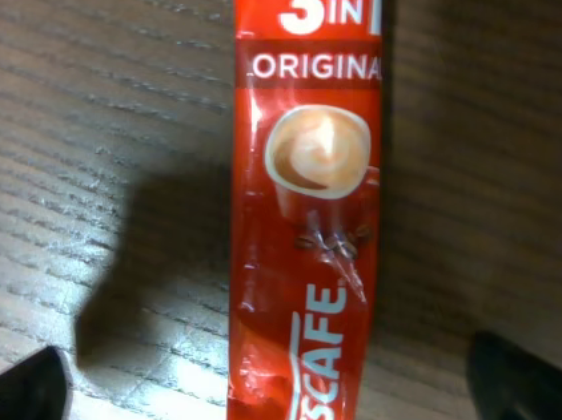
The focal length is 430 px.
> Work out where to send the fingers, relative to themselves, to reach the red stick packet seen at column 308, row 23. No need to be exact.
Right: 0.01 m / up: 0.07 m / forward: 0.00 m
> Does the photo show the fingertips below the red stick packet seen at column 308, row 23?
Yes
